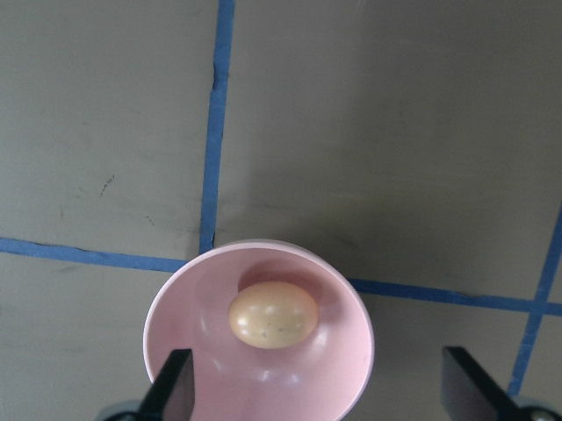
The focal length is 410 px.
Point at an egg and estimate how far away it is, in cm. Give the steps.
Position in the image: (272, 315)
Edge pixels: (228, 314), (318, 314)
Apparent size = 318 − 228 = 90 px
Physical size ≈ 5.7 cm
Distance = focal length × physical size ÷ apparent size = 410 × 5.7 ÷ 90 = 26.0 cm
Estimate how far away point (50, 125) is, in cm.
26.3
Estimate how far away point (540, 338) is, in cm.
29.6
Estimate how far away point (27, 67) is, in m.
0.255
